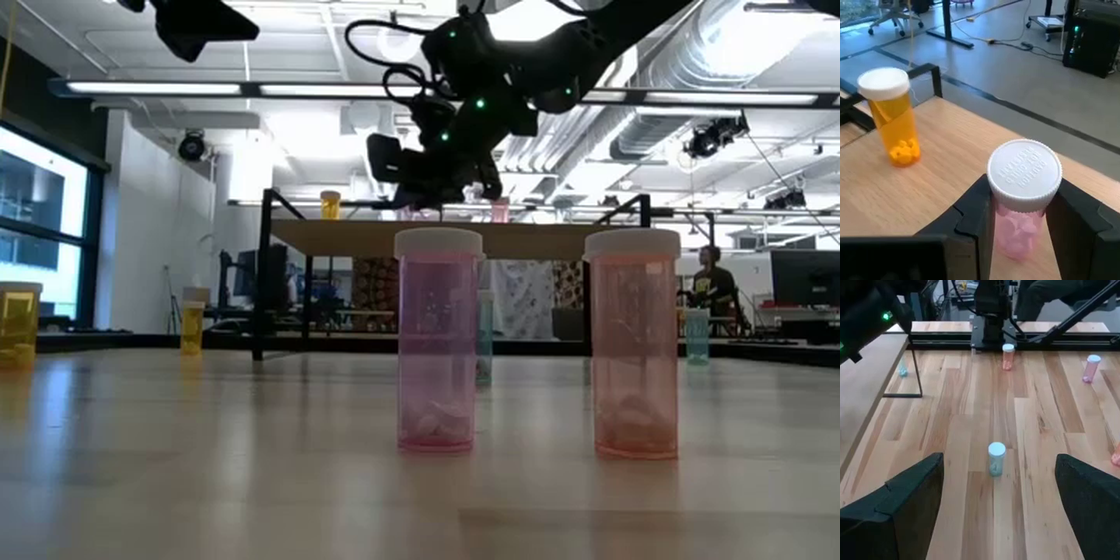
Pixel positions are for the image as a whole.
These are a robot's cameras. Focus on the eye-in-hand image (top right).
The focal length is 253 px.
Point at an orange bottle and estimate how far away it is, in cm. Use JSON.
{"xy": [892, 117], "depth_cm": 14.7}
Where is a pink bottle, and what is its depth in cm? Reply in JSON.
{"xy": [1023, 187], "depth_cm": 8.4}
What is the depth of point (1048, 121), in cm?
184.0
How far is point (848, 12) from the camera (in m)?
3.007
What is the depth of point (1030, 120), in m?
1.843
